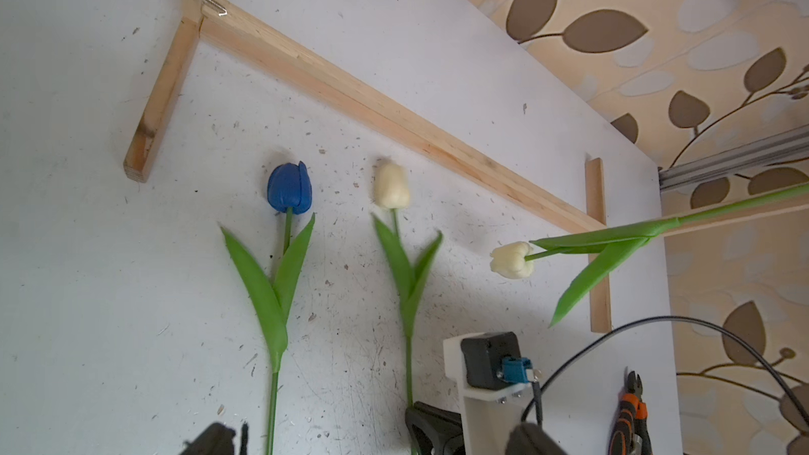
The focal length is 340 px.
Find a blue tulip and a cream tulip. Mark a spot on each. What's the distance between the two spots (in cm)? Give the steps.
Blue tulip: at (290, 187), depth ≈ 28.2 cm
Cream tulip: at (391, 191), depth ≈ 36.0 cm
Offset across the image ≈ 8.8 cm
Depth offset = 36.0 - 28.2 = 7.8 cm
Straight-line distance = √(offset across the image² + depth offset²) = √(8.8² + 7.8²) = 11.8 cm
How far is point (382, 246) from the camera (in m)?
0.349
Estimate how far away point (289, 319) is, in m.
0.289
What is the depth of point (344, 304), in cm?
31.6
